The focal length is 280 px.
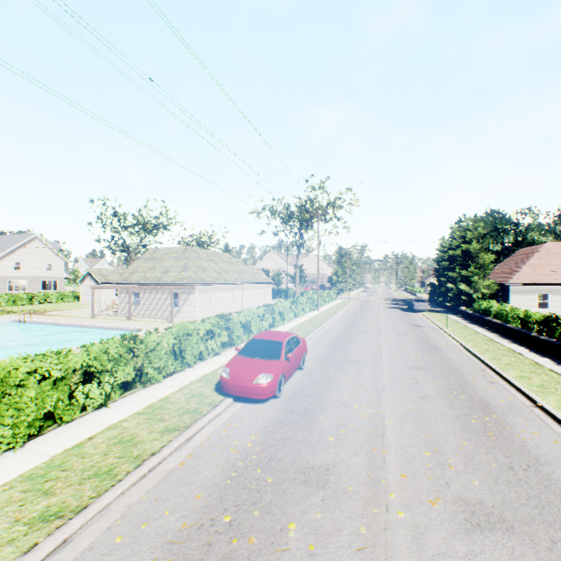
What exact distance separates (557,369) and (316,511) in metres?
12.9

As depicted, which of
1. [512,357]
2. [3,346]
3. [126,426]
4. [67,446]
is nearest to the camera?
[67,446]

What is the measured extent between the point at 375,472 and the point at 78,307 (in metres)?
45.4

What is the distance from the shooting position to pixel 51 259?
175 ft

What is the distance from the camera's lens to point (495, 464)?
5723mm

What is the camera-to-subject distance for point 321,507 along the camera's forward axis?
4613 mm

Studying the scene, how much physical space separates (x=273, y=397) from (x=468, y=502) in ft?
18.0

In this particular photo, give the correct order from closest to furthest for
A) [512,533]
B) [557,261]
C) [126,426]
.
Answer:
[512,533] → [126,426] → [557,261]

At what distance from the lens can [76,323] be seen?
24438 mm

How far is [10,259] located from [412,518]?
2548 inches

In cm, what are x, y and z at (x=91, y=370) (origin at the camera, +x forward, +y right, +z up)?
(767, -517, -246)

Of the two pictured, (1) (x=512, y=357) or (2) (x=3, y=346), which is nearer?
(1) (x=512, y=357)

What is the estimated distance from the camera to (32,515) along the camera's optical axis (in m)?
4.34

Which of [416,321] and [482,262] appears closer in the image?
[416,321]

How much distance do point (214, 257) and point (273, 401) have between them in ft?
101

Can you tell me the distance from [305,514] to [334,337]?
46.6 feet

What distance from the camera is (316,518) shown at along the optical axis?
441 centimetres

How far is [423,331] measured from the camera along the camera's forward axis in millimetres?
20531

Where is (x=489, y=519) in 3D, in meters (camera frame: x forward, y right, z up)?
(4.39, 3.28, -3.74)

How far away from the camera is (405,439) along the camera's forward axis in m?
6.60

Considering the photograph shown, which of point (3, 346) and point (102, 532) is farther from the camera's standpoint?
point (3, 346)

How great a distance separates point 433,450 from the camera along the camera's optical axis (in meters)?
6.19

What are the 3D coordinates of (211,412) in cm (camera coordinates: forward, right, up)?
(775, -190, -364)
